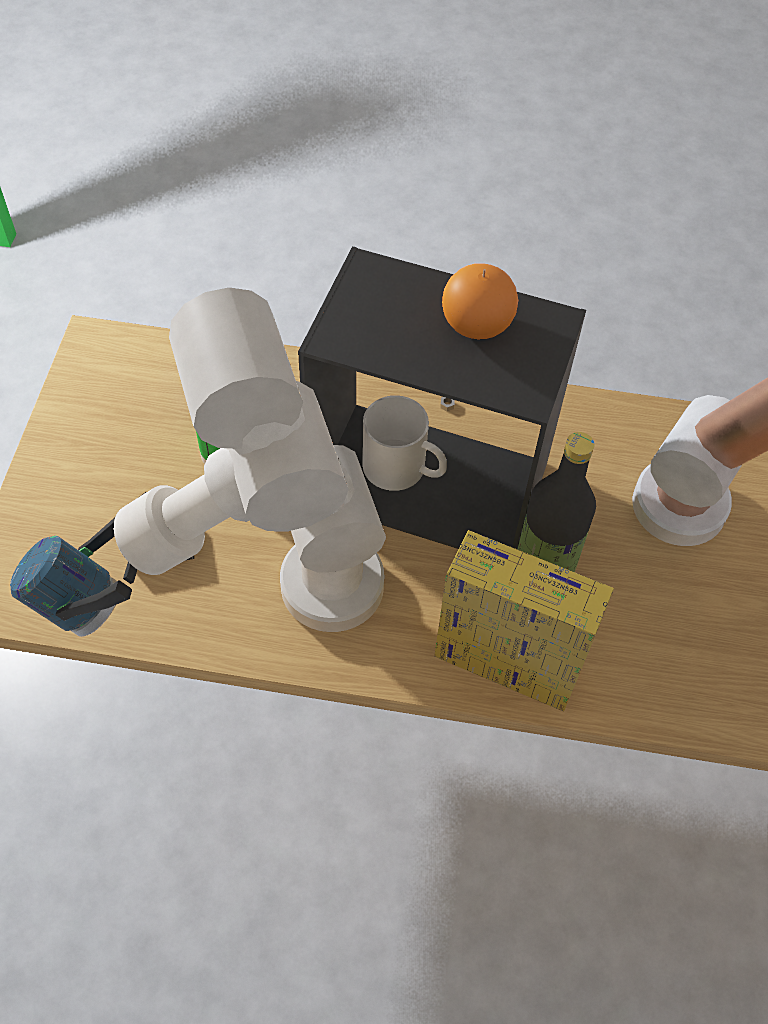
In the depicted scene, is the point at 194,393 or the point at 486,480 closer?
the point at 194,393

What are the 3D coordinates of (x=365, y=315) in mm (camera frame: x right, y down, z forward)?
(-21, -224, 1278)

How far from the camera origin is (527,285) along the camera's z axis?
8.727 feet

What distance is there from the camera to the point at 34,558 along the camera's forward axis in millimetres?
1230

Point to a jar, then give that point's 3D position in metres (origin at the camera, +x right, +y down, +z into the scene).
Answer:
[60, 583], at (-0.348, 0.077, 1.206)

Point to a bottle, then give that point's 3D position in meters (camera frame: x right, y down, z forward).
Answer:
[561,508], at (0.199, -0.004, 1.261)

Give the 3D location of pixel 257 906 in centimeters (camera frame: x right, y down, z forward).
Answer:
(-21.2, 66.3, 188.5)

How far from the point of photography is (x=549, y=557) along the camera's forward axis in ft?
4.367

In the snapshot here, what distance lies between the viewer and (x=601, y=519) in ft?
4.936

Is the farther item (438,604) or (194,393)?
(438,604)

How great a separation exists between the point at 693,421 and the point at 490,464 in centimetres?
28.7

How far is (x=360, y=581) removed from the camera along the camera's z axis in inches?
55.18

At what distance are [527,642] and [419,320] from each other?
384 mm

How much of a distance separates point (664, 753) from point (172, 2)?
2.726 m

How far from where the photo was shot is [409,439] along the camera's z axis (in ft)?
5.065

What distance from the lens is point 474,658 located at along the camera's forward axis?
1346mm

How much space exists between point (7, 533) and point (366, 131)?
72.69 inches

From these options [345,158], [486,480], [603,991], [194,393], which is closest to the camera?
[194,393]

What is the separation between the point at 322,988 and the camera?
181.9 cm
